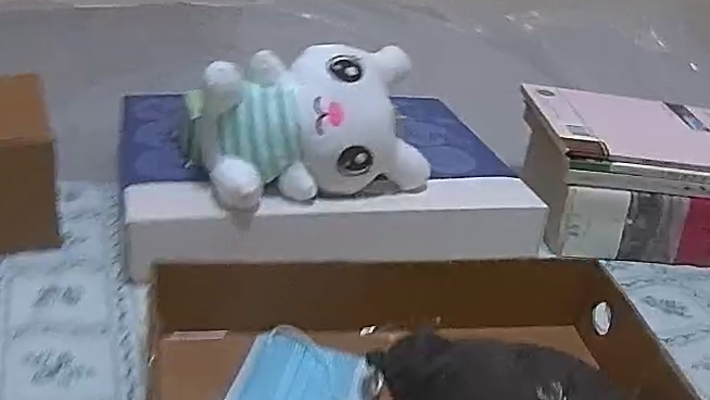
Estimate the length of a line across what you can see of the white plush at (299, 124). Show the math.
Physical size ≈ 16.8 cm
Edge pixels: (190, 136), (397, 114)
Size in the image = sqrt((397 - 190)^2 + (136 - 114)^2) = 208 px
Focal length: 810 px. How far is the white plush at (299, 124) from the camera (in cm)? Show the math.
Depth = focal length * physical size / size in the image = 810 * 16.8 / 208 = 65.4 cm
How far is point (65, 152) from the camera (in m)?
0.781
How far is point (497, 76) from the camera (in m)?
1.172
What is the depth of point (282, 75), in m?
0.625
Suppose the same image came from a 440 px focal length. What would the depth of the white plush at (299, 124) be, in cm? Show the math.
Depth = focal length * physical size / size in the image = 440 * 16.8 / 208 = 35.5 cm
